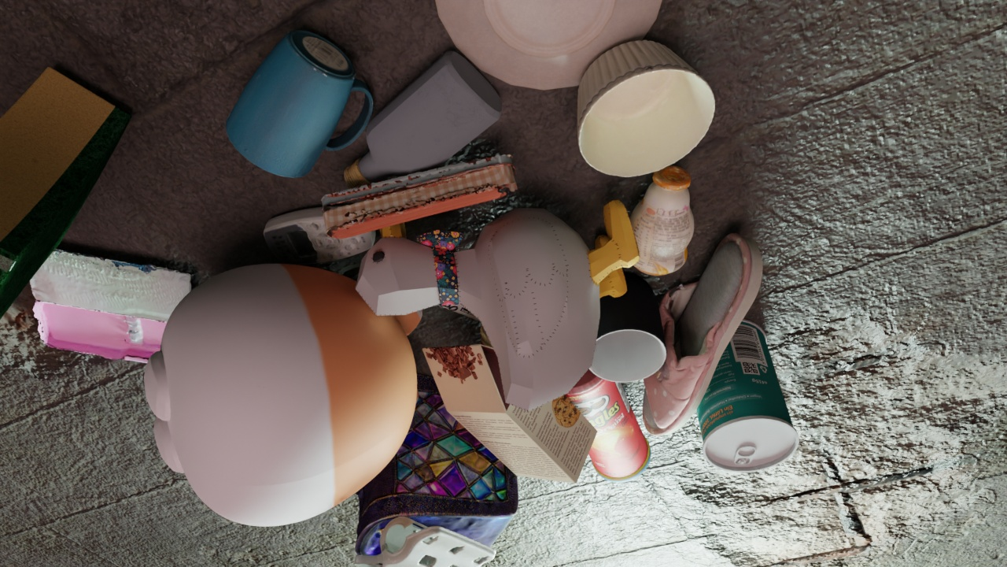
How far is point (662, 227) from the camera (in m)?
0.677
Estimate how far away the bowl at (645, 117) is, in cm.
61.1
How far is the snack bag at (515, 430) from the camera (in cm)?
81.0
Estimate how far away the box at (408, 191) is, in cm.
66.8
